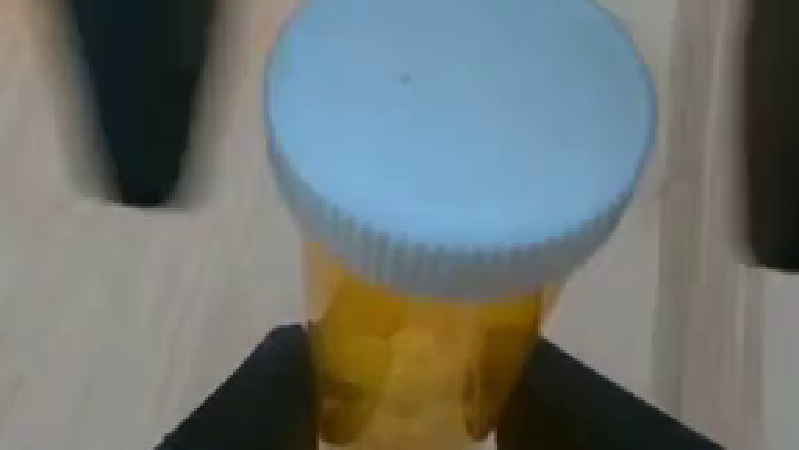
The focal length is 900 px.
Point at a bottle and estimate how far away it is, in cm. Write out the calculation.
Position in the image: (461, 95)
Edges: (305, 245), (633, 185)
Span in the image = √((633 − 305)² + (245 − 185)²) = 333 px
Real span ≈ 2.2 cm
Depth = focal length × real span / span in the image = 900 × 2.2 / 333 = 5.9 cm
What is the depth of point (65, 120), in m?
0.229
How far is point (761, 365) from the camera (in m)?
0.186
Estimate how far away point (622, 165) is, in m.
0.059
